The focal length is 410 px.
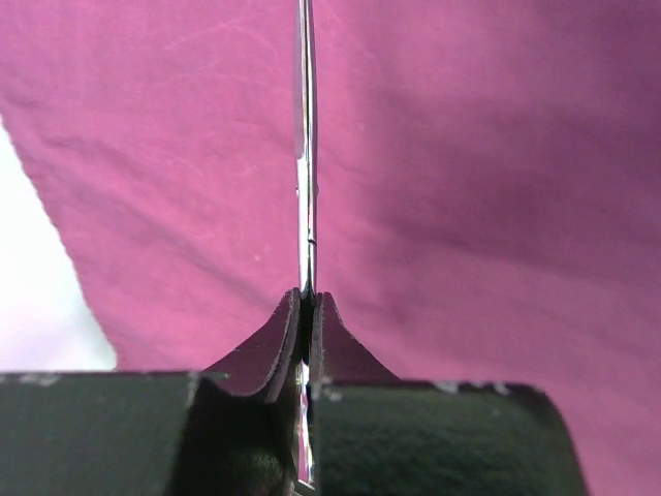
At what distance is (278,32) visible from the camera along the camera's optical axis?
0.481 ft

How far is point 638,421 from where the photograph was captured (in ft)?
0.521

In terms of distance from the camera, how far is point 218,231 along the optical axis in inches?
8.79

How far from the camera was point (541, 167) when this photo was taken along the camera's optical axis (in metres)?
0.128

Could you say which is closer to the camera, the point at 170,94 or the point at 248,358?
the point at 248,358

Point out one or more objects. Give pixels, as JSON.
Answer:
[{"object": "slim metal instrument", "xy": [307, 155]}]

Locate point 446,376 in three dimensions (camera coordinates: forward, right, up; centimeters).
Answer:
(19.8, 5.8, -6.0)

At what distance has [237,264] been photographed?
231mm

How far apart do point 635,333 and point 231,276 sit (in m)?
0.192

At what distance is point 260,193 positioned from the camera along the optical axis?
19.3cm

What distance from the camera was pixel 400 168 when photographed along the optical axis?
0.152 metres

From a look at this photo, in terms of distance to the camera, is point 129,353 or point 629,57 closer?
point 629,57

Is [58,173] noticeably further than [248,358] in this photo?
Yes

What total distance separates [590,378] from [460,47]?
5.30 inches

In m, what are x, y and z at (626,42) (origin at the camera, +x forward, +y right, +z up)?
(0.103, 0.076, 0.054)

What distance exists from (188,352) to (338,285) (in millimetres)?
180

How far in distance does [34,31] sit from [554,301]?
10.96 inches

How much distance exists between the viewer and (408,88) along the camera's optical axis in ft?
0.442
